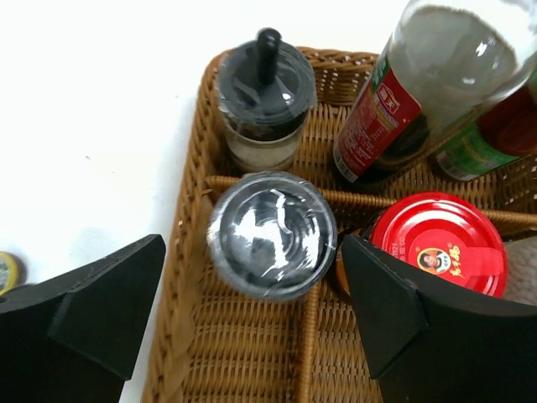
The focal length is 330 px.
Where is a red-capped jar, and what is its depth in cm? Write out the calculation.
Position in the image: (438, 243)
Opposite edges: (386, 210), (506, 262)
Span in the image = sqrt((506 - 386)**2 + (262 - 210)**2) = 131 px
Actual span ~ 6.1 cm
Distance = focal length * actual span / span in the image = 330 * 6.1 / 131 = 15.4 cm
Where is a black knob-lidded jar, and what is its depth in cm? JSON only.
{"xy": [267, 92], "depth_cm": 20.1}
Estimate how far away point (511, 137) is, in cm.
21.1
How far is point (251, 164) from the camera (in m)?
0.268
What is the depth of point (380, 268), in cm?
10.2
